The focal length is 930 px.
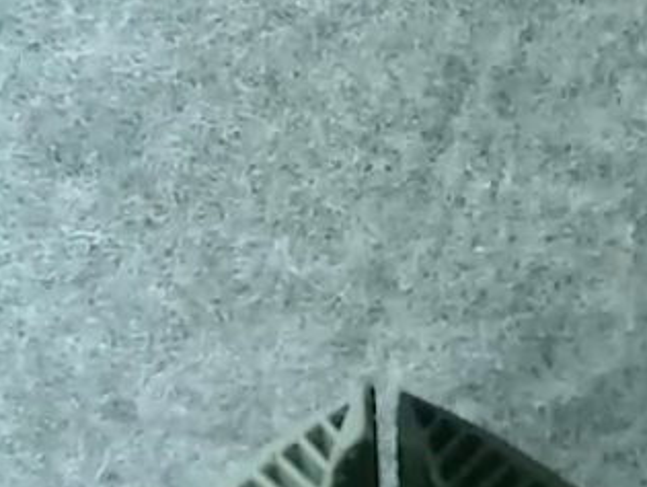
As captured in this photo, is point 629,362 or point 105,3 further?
point 105,3

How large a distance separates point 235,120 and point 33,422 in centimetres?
6.6

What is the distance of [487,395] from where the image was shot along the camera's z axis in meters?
0.165

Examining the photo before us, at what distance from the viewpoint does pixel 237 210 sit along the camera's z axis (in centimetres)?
17.6

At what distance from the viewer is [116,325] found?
0.177m

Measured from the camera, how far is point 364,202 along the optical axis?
0.565 feet

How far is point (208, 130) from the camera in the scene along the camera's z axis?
17.8 cm

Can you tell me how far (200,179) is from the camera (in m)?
0.178

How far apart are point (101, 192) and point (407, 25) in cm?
6.5

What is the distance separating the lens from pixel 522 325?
16.5 cm

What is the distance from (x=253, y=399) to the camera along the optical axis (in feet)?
0.565

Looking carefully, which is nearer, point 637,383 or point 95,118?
point 637,383

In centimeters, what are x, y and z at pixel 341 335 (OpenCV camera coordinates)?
(0.3, 1.7, 17.1)

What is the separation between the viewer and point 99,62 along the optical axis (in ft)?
0.599

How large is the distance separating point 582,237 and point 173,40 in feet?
0.278

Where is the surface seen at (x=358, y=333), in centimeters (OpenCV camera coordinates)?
(0.6, 1.7, 17.0)

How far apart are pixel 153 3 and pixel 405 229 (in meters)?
0.064

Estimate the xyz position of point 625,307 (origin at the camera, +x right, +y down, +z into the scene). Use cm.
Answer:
(5.5, 1.2, 16.3)

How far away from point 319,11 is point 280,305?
0.055 meters

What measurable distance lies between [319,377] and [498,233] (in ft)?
0.138
